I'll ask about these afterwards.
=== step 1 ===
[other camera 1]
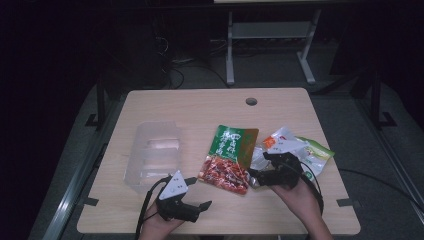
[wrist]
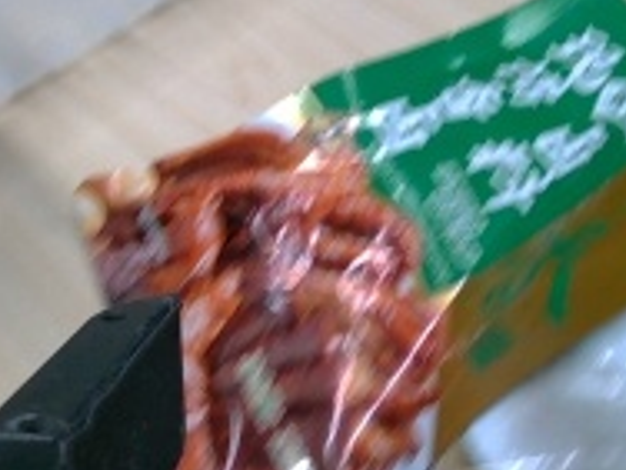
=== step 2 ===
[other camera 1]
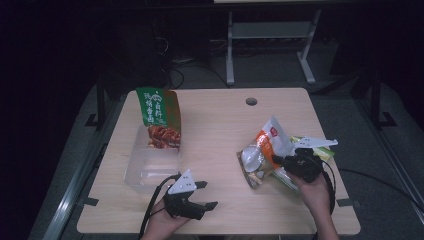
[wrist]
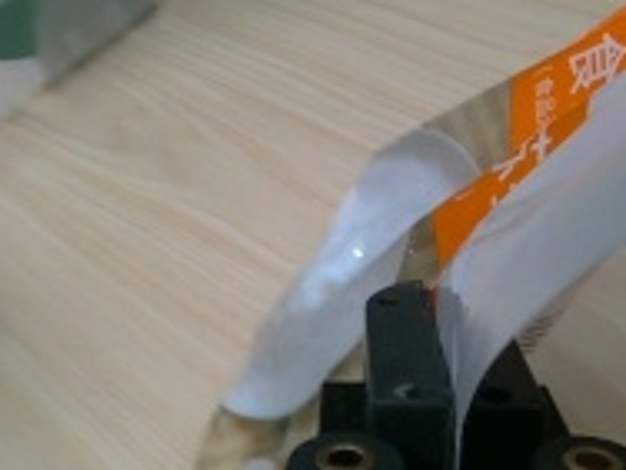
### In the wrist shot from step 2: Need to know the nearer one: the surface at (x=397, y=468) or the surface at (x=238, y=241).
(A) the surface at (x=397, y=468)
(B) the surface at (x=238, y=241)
A

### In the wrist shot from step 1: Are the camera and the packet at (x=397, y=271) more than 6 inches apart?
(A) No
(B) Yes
B

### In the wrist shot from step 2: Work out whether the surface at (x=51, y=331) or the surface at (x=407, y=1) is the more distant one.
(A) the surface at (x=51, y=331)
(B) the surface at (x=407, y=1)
B

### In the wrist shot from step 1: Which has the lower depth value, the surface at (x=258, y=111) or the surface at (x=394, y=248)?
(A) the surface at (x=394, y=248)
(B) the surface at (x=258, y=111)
A

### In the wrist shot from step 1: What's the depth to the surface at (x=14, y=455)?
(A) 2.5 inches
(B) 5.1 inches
A

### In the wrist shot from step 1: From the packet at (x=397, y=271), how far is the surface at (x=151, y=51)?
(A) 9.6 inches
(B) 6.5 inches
B

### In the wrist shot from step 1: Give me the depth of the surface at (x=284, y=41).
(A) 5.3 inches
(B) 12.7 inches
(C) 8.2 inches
B

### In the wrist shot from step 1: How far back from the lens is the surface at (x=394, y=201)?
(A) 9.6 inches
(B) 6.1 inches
A

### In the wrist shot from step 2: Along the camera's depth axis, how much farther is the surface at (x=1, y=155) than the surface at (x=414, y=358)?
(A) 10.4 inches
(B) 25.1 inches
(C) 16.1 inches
A

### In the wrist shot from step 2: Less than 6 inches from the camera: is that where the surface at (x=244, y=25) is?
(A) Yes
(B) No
B

